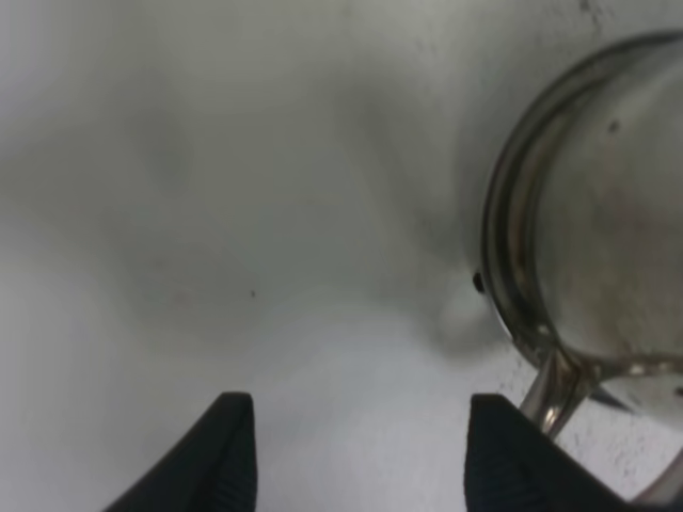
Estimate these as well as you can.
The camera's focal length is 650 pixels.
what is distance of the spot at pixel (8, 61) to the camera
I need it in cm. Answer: Approximately 15.0 cm
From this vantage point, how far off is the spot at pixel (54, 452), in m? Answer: Approximately 0.161 m
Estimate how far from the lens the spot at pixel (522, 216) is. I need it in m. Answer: Approximately 0.158 m
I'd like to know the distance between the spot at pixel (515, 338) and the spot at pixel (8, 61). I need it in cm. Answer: Approximately 13.9 cm
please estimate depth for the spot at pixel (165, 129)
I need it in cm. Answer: Approximately 15.5 cm
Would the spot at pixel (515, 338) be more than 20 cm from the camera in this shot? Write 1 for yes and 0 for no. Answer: 0
